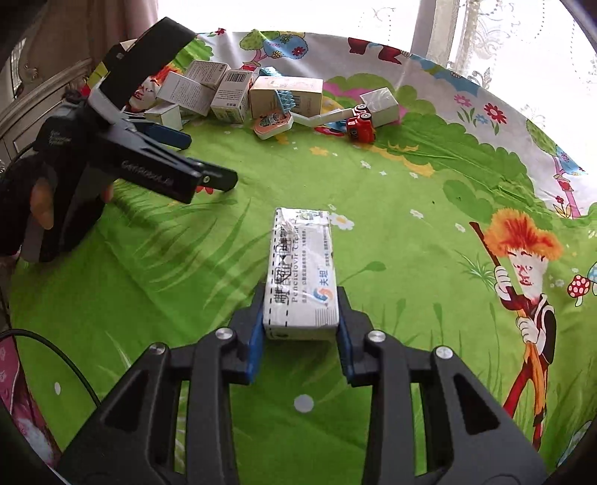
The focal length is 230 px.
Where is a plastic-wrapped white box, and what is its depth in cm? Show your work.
Position in the image: (301, 293)
Edges: (268, 272), (335, 276)
Apparent size = √((335 - 268)² + (276 - 272)²) = 67 px
Physical size ≈ 3.2 cm
Distance = focal length · physical size / apparent size = 230 · 3.2 / 67 = 11.0 cm
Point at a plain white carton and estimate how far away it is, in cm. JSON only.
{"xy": [179, 90], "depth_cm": 23.4}
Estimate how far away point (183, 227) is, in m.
0.155
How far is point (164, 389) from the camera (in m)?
0.049
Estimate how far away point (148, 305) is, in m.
0.113
